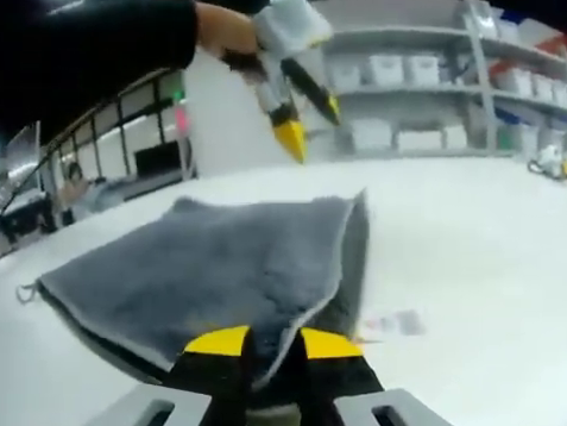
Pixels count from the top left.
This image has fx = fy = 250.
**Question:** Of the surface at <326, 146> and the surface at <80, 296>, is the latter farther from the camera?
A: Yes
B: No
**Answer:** B: No

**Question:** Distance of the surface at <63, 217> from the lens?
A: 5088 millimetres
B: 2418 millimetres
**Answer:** B: 2418 millimetres

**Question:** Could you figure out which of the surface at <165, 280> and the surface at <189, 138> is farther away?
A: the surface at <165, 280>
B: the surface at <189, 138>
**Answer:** B: the surface at <189, 138>

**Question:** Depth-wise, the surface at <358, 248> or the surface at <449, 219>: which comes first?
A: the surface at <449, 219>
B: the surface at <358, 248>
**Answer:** B: the surface at <358, 248>

